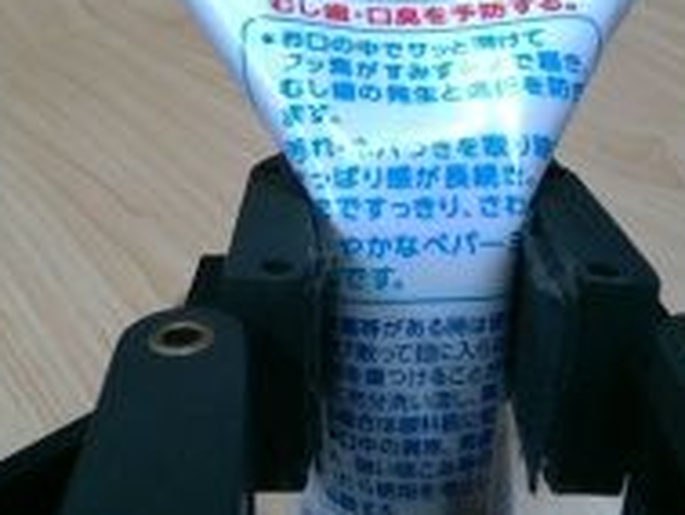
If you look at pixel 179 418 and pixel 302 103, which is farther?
pixel 302 103

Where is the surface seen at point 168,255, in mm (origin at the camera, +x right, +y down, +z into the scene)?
(-72, -1, 330)

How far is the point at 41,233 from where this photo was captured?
0.347 m

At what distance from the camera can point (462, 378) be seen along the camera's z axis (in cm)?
9.0

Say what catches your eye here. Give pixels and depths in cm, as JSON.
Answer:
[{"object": "white toothpaste tube", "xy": [400, 63], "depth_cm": 9.1}]

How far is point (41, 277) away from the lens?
1.093ft

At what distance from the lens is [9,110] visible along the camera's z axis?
0.398 m

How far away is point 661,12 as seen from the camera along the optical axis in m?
0.373

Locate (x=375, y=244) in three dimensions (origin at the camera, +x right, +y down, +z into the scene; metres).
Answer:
(0.004, -0.002, 0.088)

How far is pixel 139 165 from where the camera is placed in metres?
0.362

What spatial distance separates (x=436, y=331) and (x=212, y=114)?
30.5 cm

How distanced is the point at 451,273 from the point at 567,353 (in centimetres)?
1.6

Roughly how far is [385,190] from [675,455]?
0.130ft

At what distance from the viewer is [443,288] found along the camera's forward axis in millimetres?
88

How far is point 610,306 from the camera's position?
76 millimetres

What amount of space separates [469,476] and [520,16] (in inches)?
2.15
